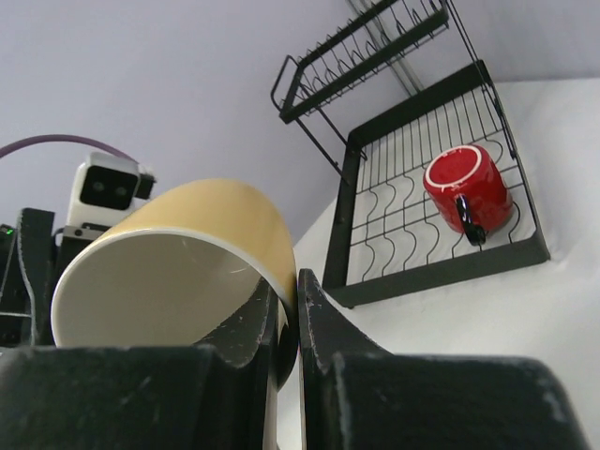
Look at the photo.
[request] Depth estimate for the dish rack, please. No need to be exact. Reply in plain English.
[reply] Roughly 0.56 metres from the viewpoint.
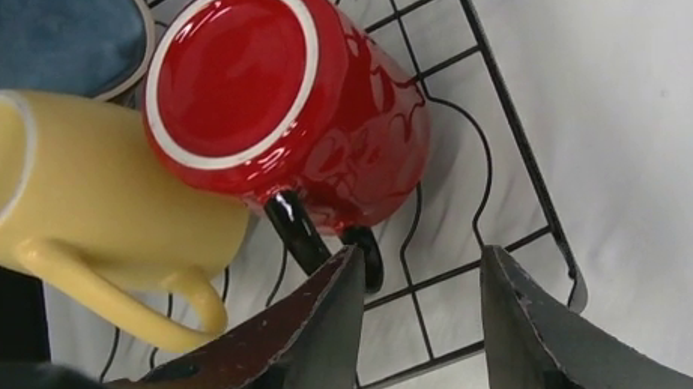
[request] Depth estimate for the red mug at [277, 108], please. No need to be exact. Reply in plain English.
[reply] Roughly 0.19 metres from the viewpoint.
